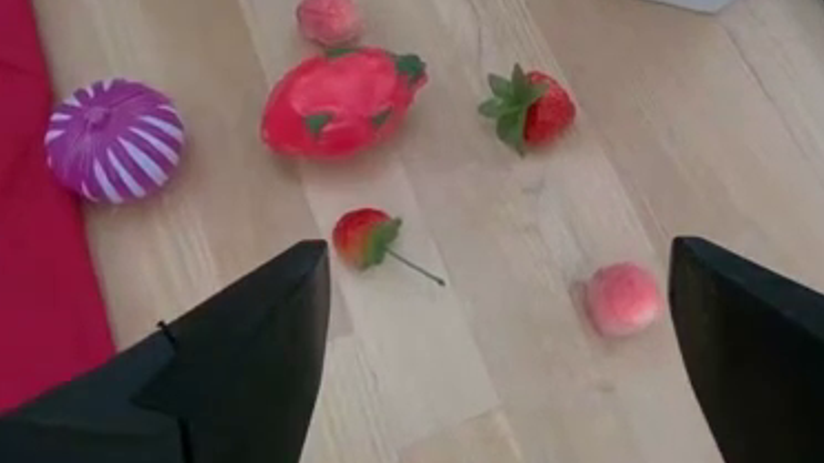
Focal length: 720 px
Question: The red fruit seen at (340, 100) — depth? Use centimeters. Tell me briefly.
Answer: The camera sees the red fruit seen at (340, 100) at a depth of 30 cm.

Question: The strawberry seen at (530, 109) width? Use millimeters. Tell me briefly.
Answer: The strawberry seen at (530, 109) measures 41 mm across.

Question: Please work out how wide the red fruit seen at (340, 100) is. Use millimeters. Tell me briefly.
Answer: The width of the red fruit seen at (340, 100) is 62 mm.

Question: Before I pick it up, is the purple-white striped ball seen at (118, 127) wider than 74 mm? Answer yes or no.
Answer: no

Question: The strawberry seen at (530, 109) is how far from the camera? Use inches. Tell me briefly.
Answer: The range from the camera to the strawberry seen at (530, 109) is 13 in.

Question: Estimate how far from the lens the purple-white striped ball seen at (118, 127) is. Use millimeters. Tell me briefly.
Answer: The depth of the purple-white striped ball seen at (118, 127) is 294 mm.

